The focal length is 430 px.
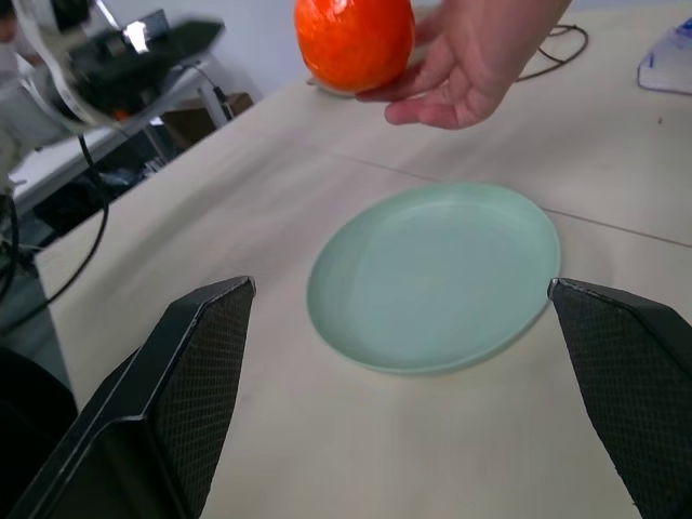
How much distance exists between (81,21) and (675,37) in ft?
1.65

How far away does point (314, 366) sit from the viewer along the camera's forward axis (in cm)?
31.6

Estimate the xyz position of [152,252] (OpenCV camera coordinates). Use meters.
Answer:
(-0.233, -0.009, 0.531)

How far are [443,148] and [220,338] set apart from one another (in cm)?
43.4

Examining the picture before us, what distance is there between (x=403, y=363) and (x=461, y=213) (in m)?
0.15

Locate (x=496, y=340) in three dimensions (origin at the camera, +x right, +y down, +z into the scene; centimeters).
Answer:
(9.9, 5.1, 26.9)

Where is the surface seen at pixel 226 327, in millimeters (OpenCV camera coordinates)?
(-22, 13, 82)

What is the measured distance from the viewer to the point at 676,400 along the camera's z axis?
0.06 m

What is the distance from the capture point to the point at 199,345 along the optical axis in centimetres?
7.0

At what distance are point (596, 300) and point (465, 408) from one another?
187mm

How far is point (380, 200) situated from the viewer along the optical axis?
17.40 inches

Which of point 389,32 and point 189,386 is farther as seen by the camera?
point 389,32

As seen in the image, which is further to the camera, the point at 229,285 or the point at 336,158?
the point at 336,158

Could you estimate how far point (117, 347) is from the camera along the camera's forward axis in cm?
42.0

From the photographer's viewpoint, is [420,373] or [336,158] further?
[336,158]

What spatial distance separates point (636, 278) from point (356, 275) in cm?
19.9

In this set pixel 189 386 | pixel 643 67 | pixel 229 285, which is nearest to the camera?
pixel 189 386

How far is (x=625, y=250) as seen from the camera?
0.952ft

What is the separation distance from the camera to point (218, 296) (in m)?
0.08

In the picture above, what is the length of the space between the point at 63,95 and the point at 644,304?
38.2cm

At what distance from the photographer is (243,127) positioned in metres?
0.78

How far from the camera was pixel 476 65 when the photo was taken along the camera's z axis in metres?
0.24

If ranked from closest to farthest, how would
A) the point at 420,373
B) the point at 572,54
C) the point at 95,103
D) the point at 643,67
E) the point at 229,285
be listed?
the point at 229,285 < the point at 420,373 < the point at 95,103 < the point at 643,67 < the point at 572,54
